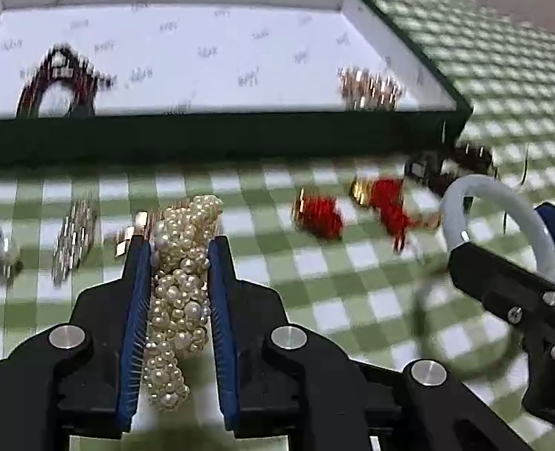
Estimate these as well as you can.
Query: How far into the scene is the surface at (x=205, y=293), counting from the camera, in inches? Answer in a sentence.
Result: The camera is separated from the surface at (x=205, y=293) by 5 in.
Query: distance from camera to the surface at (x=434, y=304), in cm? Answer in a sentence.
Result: From where the picture was taken, the surface at (x=434, y=304) is about 21 cm away.
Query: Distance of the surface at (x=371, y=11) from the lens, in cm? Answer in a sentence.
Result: The surface at (x=371, y=11) has a depth from the camera of 37 cm.
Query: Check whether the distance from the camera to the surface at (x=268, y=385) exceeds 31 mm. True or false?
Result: True.
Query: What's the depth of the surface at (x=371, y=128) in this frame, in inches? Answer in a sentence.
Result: Measured from the camera, the surface at (x=371, y=128) is 10 in away.
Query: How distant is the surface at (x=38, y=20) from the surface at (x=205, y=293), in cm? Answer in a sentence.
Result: The segment joining the surface at (x=205, y=293) and the surface at (x=38, y=20) has a length of 31 cm.
